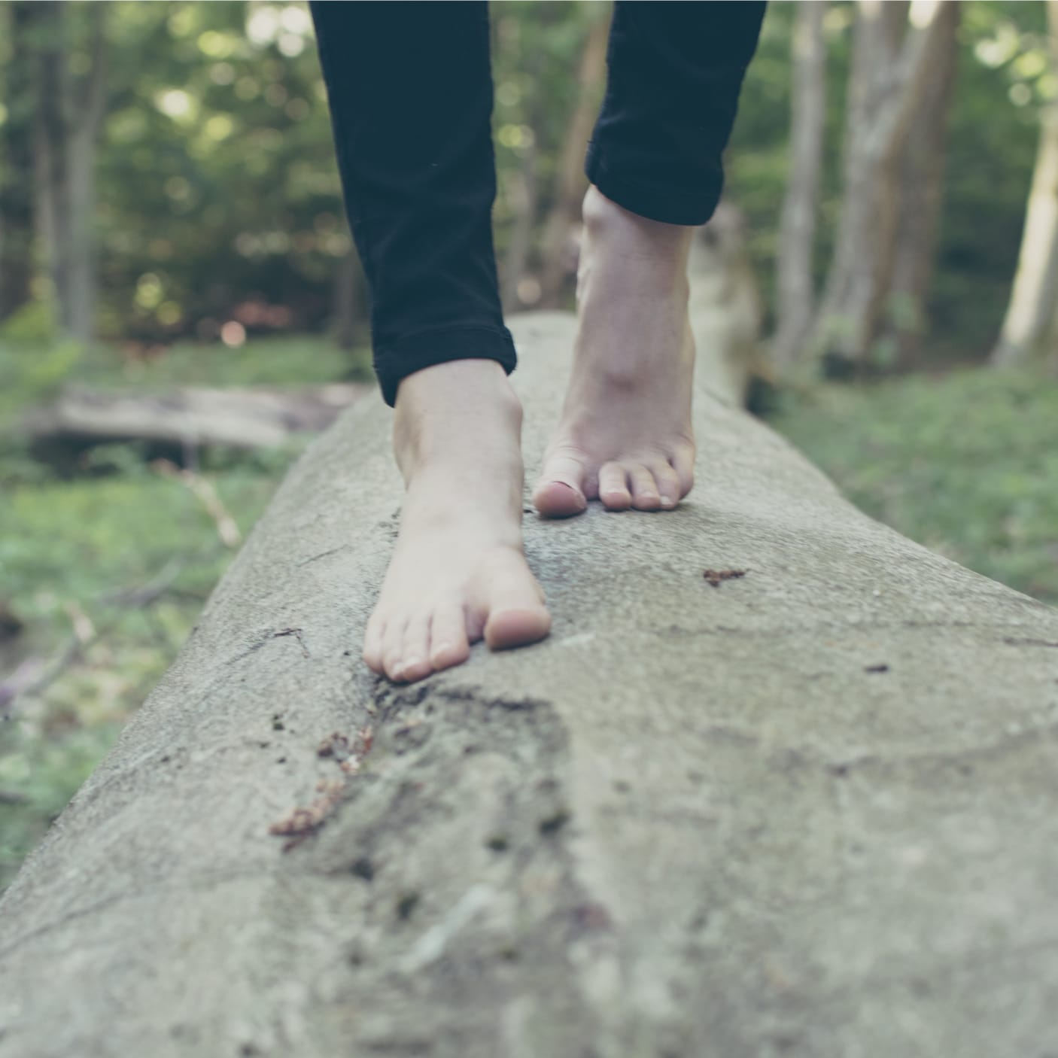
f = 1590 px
**Tell me the distance between the tree log near (194, 416) and the twig on ground near (205, 500).**
1.238 m

**Identify whichever of the twig on ground near (205, 500) and the tree log near (194, 416) lies farther from the camera.**
the tree log

**Out of the point at (682, 218) and the point at (558, 712), which one is the farther away?**
the point at (682, 218)

